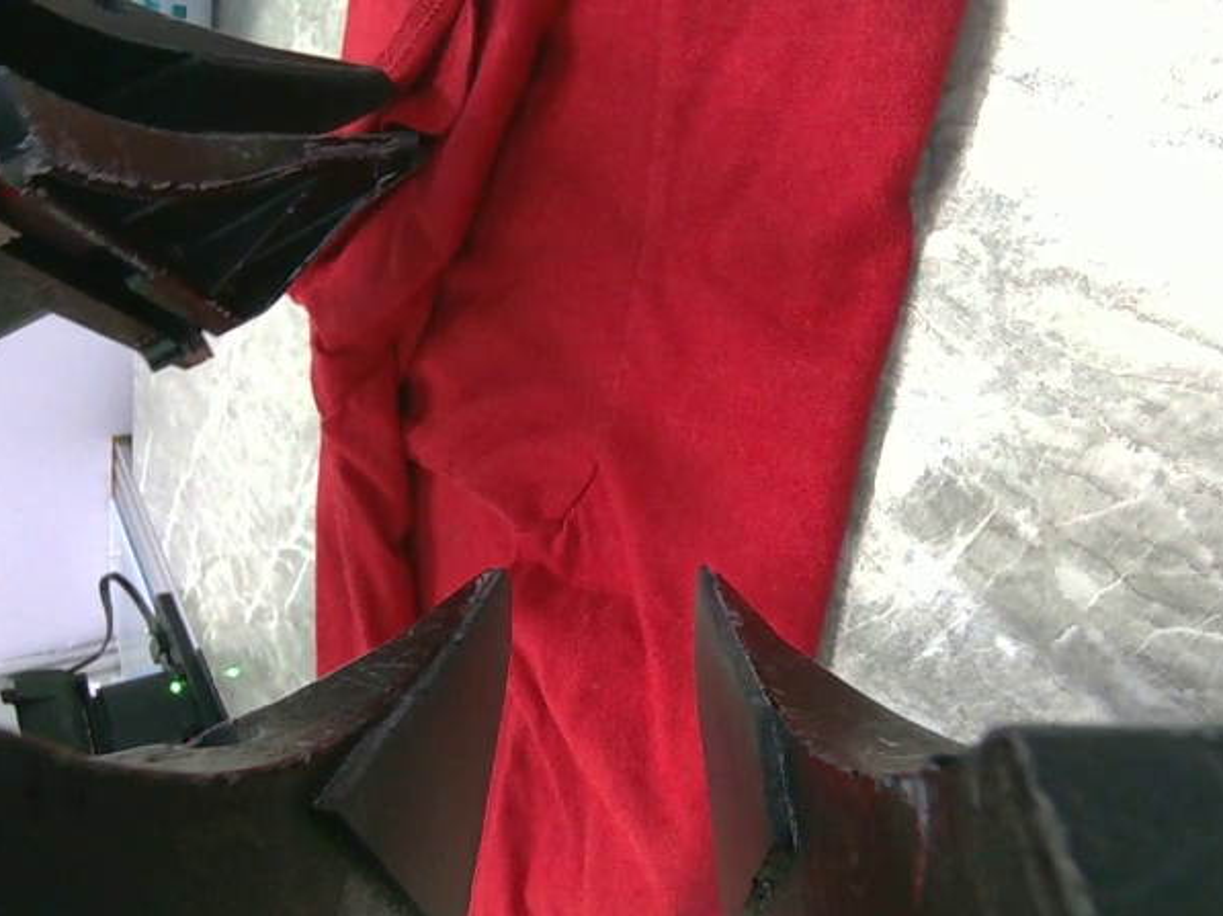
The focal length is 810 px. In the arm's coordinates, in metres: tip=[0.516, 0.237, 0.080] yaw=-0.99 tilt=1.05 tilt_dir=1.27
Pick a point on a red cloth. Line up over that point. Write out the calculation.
Red cloth: pixel (601, 339)
Spot straight below the gripper: (777, 546)
Offset right in the picture ~ -0.061 m
Offset up in the picture ~ 0.049 m
Picture right, in the arm's axes = (cos(yaw), sin(yaw)) = (cos(-0.99), sin(-0.99)) = (0.549, -0.836)
Picture up, in the arm's axes = (-sin(yaw), cos(yaw)) = (0.836, 0.549)
Move = offset right * picture right + offset up * picture up = -0.061 * (0.549, -0.836) + 0.049 * (0.836, 0.549) = (0.007, 0.078) m
Target = tip + move = (0.516, 0.237) + (0.007, 0.078) = (0.523, 0.315) m
Length of the move = sqrt(0.007**2 + 0.078**2) = 0.078 m
Lined up already (within 0.02 m)? 0.078 >= 0.02, so no
